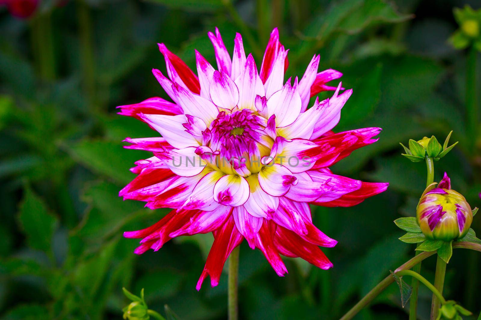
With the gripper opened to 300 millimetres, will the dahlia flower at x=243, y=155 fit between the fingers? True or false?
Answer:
true
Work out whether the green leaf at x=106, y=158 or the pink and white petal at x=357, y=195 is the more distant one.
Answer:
green leaf
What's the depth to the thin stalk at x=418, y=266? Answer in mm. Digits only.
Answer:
328
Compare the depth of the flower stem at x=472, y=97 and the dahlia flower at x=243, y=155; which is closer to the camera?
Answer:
dahlia flower
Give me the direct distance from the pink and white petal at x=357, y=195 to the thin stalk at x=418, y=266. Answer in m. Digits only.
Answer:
0.043
